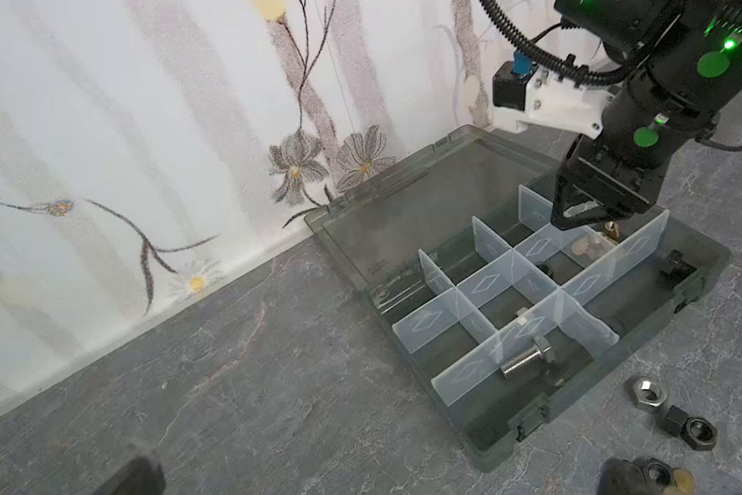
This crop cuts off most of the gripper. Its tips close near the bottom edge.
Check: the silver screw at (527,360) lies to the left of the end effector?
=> Nope
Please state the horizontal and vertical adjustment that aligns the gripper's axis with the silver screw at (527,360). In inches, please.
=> 5.6 inches to the right, 7.7 inches down.
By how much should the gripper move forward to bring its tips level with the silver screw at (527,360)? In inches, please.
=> Approximately 9.6 inches.
